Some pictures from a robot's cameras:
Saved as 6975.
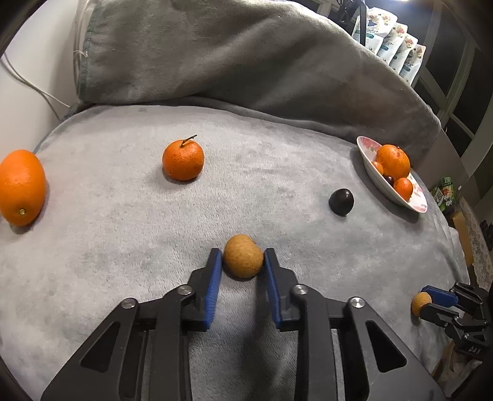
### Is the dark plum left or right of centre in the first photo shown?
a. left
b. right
b.

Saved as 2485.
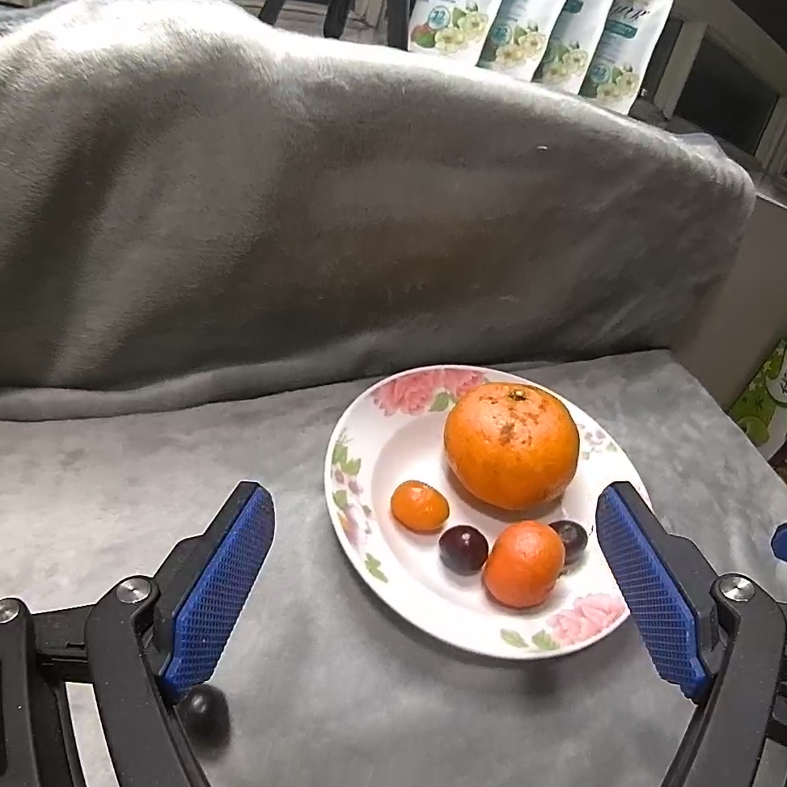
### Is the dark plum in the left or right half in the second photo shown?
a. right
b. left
b.

